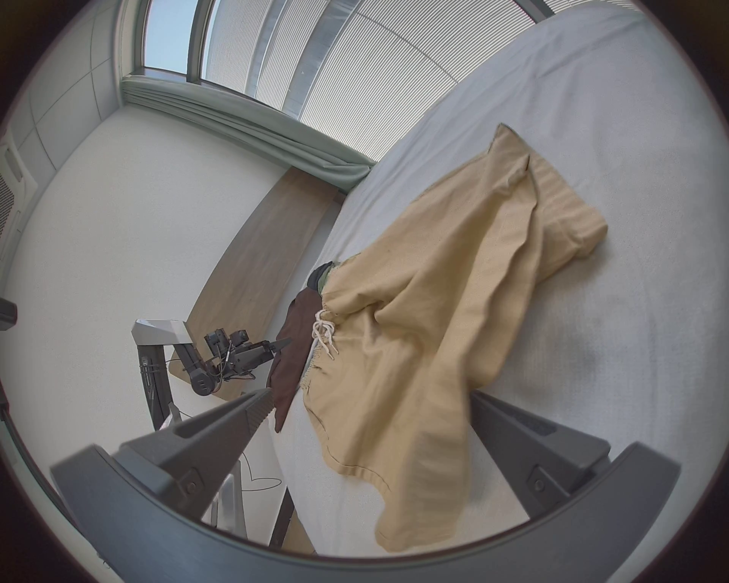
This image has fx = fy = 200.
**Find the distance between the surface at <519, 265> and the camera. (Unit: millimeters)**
Approximately 105 mm.

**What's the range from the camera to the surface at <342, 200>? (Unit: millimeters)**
That's 1343 mm.

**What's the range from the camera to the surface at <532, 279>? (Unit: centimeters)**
It's roughly 9.7 cm from the lens.

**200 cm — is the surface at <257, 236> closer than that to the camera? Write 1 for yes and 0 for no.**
1

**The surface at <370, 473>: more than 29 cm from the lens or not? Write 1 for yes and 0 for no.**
0

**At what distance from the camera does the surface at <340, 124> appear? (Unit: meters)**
The depth is 0.970 m.

